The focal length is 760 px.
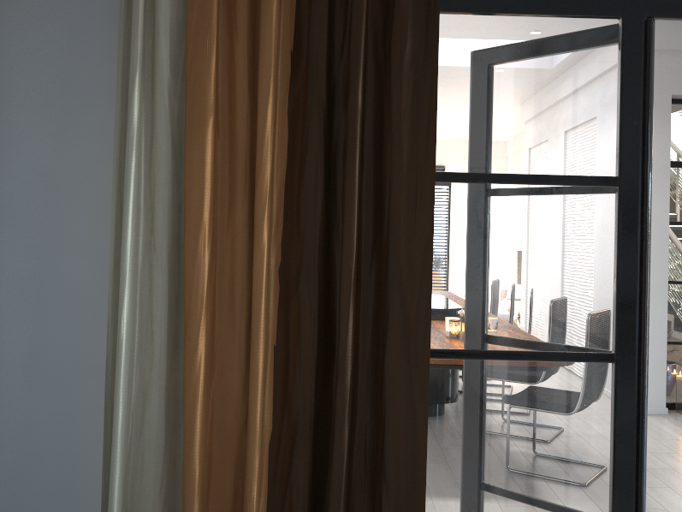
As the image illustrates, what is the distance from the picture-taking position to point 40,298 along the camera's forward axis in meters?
1.99

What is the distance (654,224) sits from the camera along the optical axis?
250 inches

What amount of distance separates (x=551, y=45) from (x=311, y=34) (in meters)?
0.76

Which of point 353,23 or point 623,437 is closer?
point 353,23

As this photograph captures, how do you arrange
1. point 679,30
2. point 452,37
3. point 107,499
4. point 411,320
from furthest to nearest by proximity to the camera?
point 679,30 → point 452,37 → point 107,499 → point 411,320

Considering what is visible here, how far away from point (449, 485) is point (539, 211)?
2.75 ft

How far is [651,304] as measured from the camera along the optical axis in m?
6.38

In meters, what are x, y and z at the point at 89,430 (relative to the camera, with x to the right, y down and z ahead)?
(-0.65, 0.45, 2.00)

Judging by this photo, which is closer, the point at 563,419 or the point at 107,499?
the point at 107,499

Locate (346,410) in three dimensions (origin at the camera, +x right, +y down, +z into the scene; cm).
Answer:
(1, 37, 183)

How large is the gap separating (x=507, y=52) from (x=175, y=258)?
3.66 ft

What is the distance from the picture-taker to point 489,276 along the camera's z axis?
2.21 metres

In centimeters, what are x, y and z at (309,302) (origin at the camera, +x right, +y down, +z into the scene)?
(-8, 11, 188)

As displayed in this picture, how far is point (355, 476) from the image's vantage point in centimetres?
188

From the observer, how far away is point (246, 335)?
191cm

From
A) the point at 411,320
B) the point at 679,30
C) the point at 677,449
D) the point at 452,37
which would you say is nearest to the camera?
the point at 411,320

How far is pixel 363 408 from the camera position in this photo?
1884 millimetres

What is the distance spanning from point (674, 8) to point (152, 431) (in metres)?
1.87

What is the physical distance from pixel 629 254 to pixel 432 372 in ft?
2.19

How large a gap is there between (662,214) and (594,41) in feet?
15.2

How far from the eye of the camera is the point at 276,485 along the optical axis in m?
1.91

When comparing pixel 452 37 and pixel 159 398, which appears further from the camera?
pixel 452 37

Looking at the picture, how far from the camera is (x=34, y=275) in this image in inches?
78.4
